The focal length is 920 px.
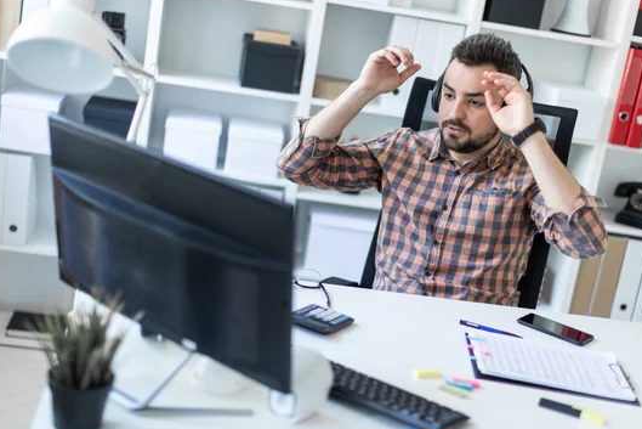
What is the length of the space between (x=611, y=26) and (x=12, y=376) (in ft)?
7.65

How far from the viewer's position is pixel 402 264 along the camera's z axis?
2292 mm

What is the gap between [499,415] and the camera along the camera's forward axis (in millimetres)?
1506

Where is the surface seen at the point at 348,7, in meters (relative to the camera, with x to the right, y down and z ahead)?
(0.10, -0.74, 3.29)

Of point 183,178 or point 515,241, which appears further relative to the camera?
point 515,241

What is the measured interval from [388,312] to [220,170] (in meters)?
1.39

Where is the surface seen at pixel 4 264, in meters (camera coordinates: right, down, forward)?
(-1.18, 0.19, 3.44)

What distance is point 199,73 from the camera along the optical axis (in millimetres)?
3290

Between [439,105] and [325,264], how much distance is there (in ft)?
3.42

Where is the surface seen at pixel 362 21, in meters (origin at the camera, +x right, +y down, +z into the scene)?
(0.15, -0.69, 3.31)

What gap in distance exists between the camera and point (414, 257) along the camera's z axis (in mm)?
2268

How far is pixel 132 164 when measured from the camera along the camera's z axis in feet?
4.22

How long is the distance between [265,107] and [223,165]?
328mm

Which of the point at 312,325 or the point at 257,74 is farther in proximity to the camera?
the point at 257,74

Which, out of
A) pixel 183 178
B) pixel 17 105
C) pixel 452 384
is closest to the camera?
pixel 183 178

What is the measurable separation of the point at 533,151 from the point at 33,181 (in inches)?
72.6

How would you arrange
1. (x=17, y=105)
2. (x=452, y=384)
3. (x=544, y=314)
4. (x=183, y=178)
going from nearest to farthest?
(x=183, y=178) < (x=452, y=384) < (x=544, y=314) < (x=17, y=105)

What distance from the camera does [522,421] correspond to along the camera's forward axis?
150 cm

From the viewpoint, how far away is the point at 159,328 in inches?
53.4

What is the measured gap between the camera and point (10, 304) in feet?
11.4

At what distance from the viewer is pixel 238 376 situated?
1404 millimetres

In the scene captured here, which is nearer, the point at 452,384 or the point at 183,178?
the point at 183,178

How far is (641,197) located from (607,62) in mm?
535
